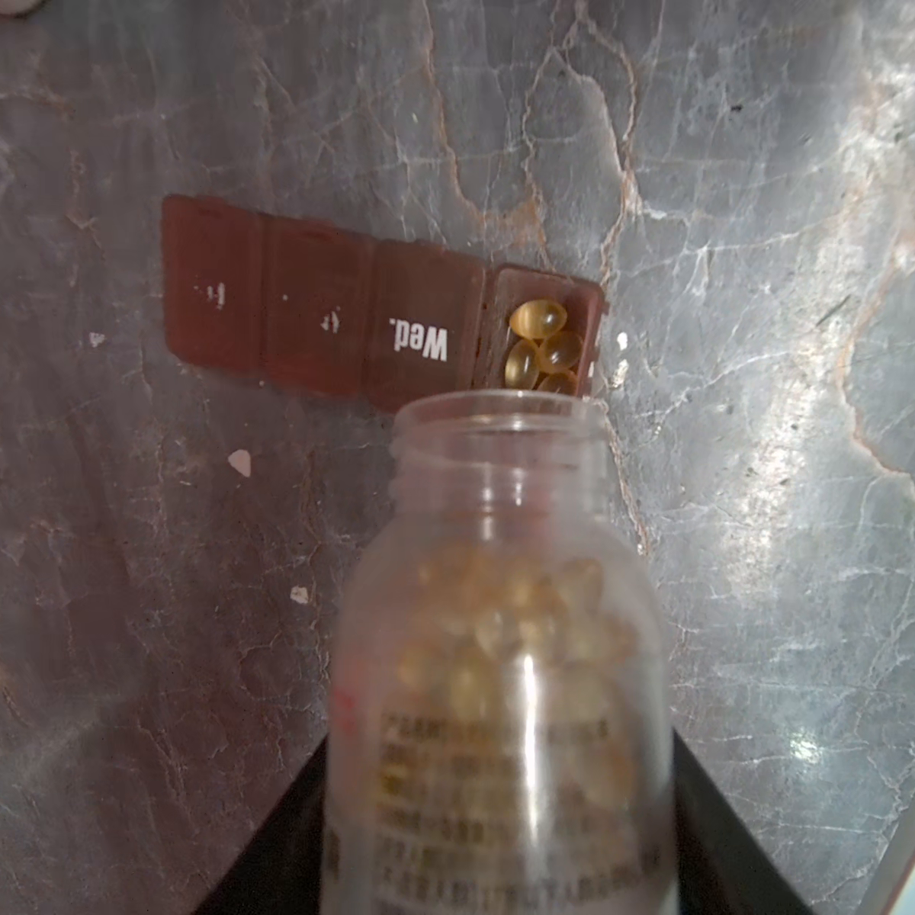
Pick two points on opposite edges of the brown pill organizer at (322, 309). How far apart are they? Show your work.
True size ≈ 11.3 cm
Opposite edges: (164, 275), (592, 366)
Size in pixels = √((592 − 164)² + (366 − 275)²) = 438 px
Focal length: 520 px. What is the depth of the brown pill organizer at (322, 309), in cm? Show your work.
Distance from the camera = focal length × true size ÷ size in pixels = 520 × 11.3 ÷ 438 = 13.4 cm
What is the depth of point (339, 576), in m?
0.18
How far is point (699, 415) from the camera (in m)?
0.14
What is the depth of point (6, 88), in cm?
15.2
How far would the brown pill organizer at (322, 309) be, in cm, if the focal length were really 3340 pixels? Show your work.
Distance from the camera = focal length × true size ÷ size in pixels = 3340 × 11.3 ÷ 438 = 86.2 cm
